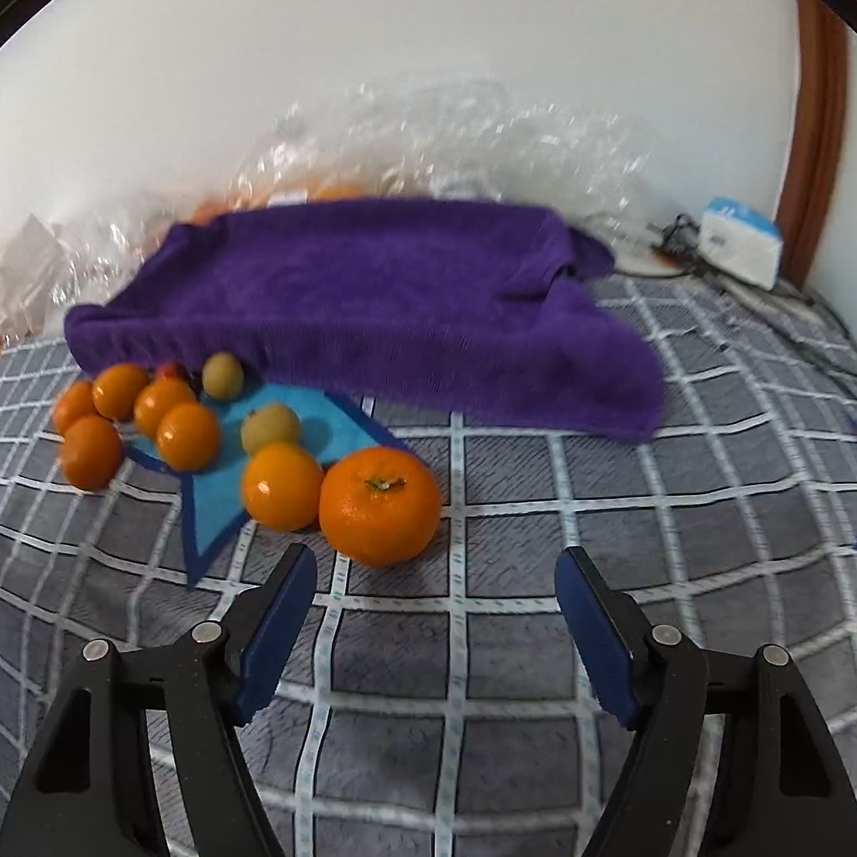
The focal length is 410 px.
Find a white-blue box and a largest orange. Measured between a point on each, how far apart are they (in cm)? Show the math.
White-blue box: at (743, 237), depth ≈ 27.2 cm
Largest orange: at (379, 504), depth ≈ 12.6 cm
Gap across the image ≈ 38.1 cm
Depth gap = 27.2 - 12.6 = 14.6 cm
Distance = √(gap across the image² + depth gap²) = √(38.1² + 14.6²) = 40.8 cm
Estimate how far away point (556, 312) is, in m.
0.18
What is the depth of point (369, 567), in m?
0.14
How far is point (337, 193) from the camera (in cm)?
34.9
